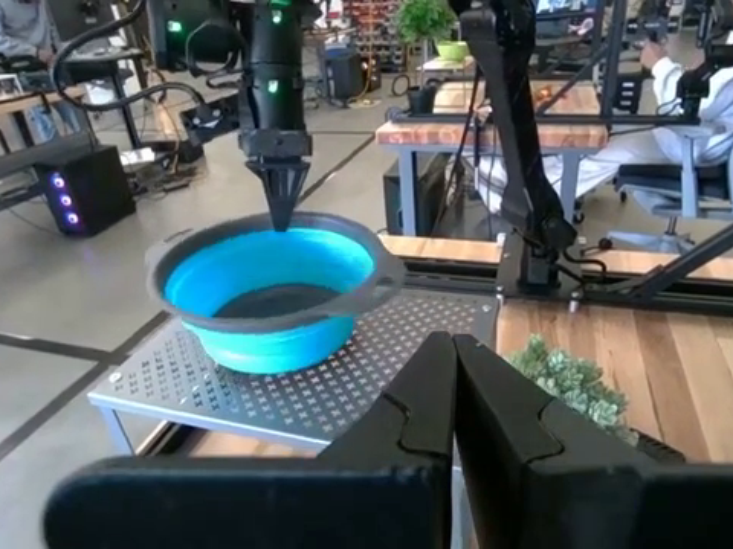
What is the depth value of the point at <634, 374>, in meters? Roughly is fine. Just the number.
0.57

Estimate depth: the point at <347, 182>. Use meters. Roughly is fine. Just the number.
3.78

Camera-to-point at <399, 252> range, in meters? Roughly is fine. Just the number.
0.91

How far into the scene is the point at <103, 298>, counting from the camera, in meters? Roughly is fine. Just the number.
2.65

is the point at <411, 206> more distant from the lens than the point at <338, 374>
yes

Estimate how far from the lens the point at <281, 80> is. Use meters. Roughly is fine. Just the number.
0.45

